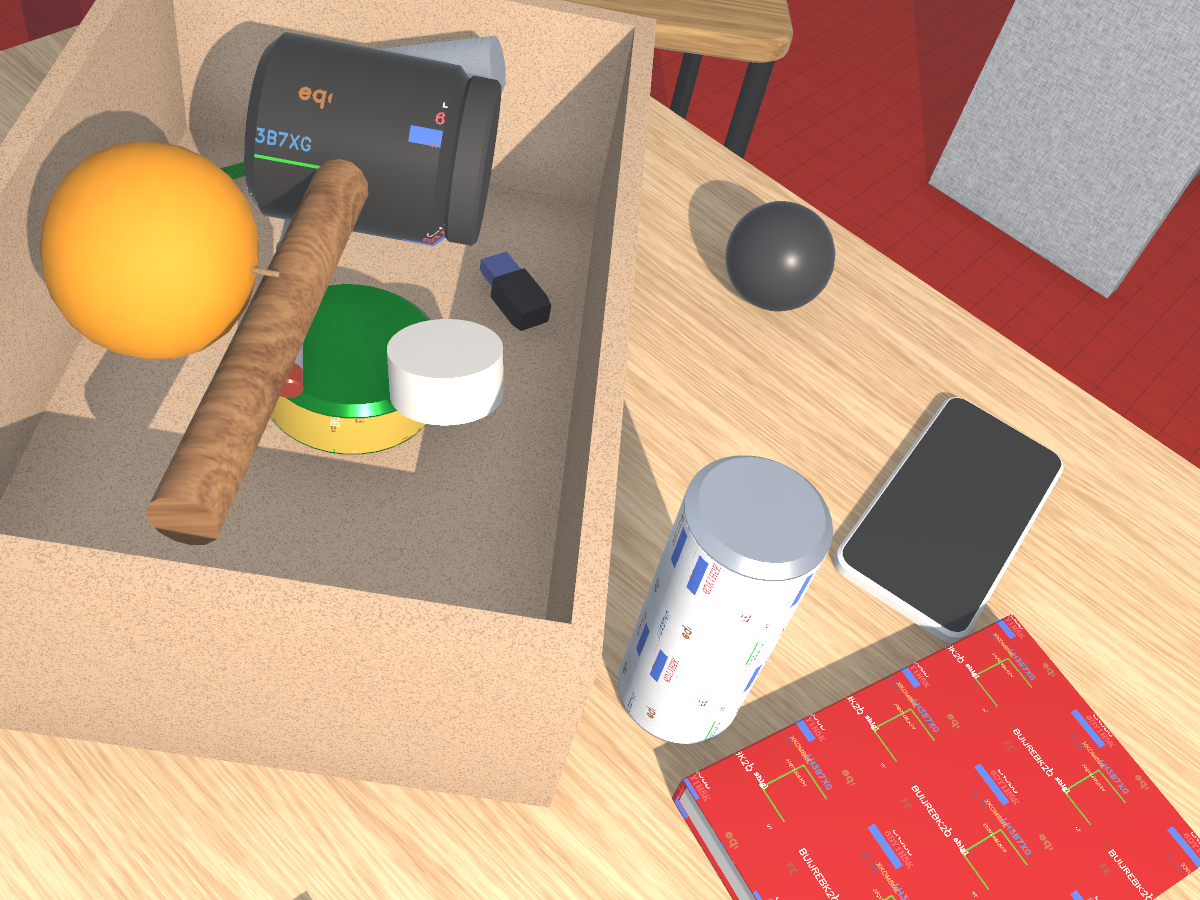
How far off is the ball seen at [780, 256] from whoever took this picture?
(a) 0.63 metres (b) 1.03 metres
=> (a) 0.63 metres
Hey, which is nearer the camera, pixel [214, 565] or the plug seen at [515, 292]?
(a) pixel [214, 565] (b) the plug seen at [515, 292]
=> (a) pixel [214, 565]
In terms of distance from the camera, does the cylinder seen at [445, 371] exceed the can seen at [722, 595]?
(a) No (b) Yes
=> (b) Yes
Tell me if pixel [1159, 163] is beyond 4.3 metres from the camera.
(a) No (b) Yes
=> (a) No
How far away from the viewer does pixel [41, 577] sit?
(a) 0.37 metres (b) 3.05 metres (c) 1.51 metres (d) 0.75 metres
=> (a) 0.37 metres
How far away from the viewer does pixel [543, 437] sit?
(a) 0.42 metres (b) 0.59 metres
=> (b) 0.59 metres
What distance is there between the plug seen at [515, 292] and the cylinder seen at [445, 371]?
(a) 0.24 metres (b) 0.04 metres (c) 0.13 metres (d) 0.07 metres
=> (c) 0.13 metres
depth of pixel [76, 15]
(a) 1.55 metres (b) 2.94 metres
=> (a) 1.55 metres
